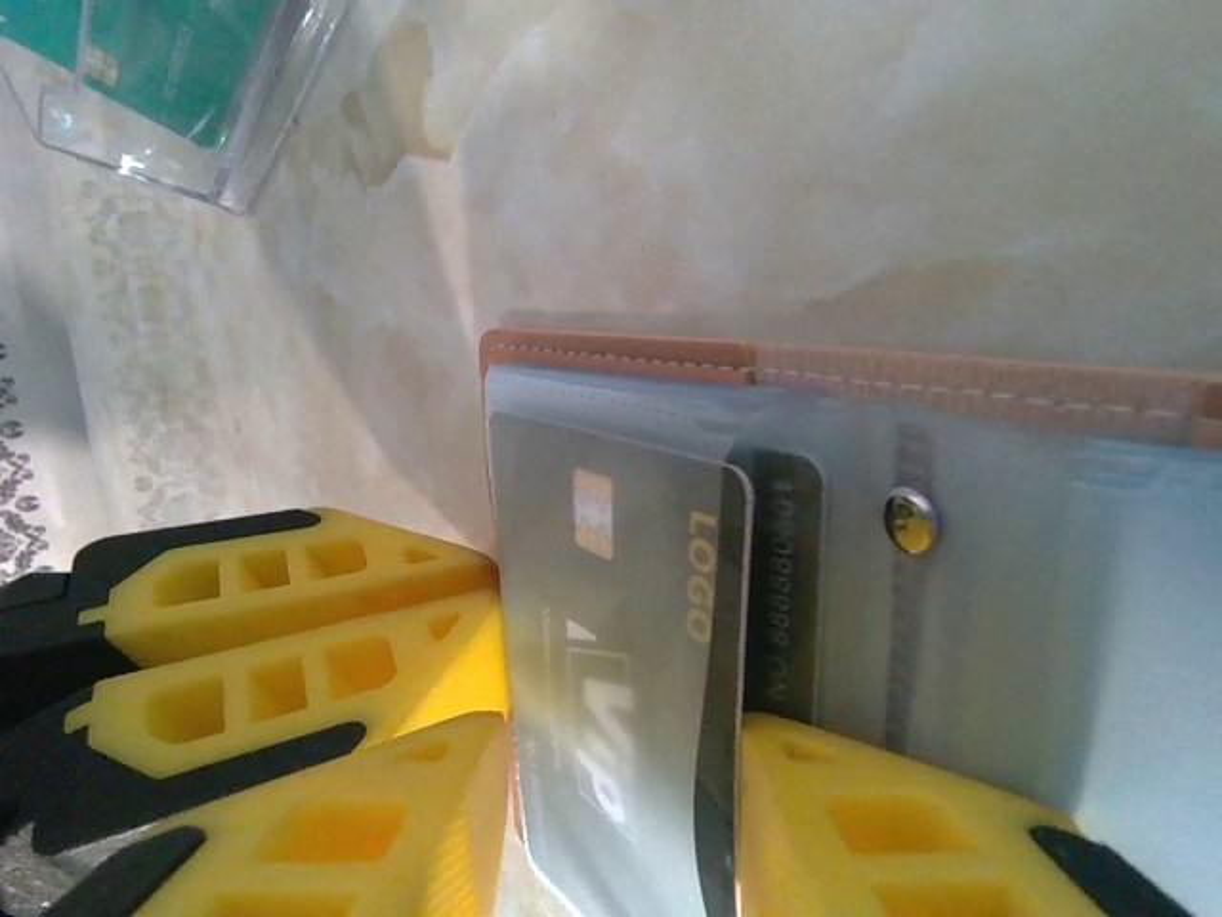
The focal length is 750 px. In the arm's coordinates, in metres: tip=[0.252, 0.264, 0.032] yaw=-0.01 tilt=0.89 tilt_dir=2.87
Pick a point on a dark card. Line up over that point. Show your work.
Dark card: pixel (611, 633)
Going straight down, the gripper lands at: (651, 732)
Offset right in the image ~ -0.009 m
Offset up in the image ~ 0.011 m
Image right, in the arm's axes = (cos(yaw), sin(yaw)) = (cos(-0.01), sin(-0.01)) = (1.000, -0.010)
Image up, in the arm's axes = (-sin(yaw), cos(yaw)) = (0.010, 1.000)
Move = offset right * image right + offset up * image up = -0.009 * (1.000, -0.010) + 0.011 * (0.010, 1.000) = (-0.009, 0.011) m
Goal = tip + move = (0.252, 0.264) + (-0.009, 0.011) = (0.243, 0.275) m
Distance to move = sqrt((-0.009)**2 + 0.011**2) = 0.014 m
Lined up before the move (within 0.02 m)? 0.014 < 0.02, so yes
